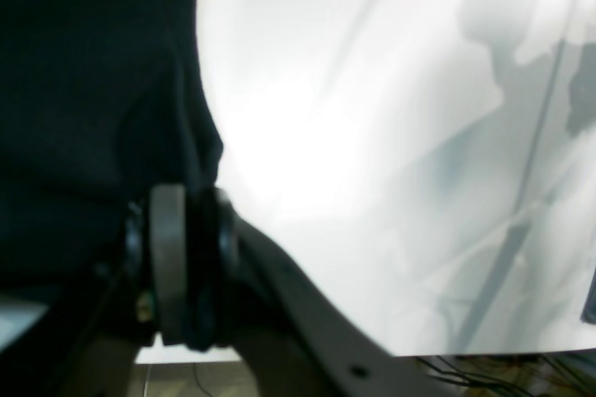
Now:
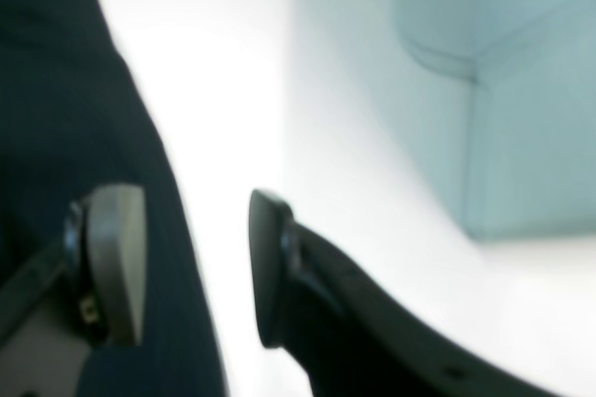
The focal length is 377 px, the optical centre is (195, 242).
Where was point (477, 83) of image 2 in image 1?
out of view
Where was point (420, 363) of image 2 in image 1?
on the gripper
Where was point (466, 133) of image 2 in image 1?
out of view
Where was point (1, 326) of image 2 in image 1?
on the gripper
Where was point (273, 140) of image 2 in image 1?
out of view
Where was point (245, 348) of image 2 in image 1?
out of view
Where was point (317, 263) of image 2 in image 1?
on the gripper
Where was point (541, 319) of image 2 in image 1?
out of view
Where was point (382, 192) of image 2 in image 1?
out of view
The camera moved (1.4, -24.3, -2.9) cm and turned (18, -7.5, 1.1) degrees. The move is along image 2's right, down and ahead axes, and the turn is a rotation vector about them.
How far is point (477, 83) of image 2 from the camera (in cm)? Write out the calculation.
Match in image 1: out of view, so can't triangulate
Depth by eye ≈ 24.6 cm
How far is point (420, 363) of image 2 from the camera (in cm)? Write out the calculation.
Match in image 1: it moves with the camera, so can't triangulate
Depth by eye ≈ 5.7 cm
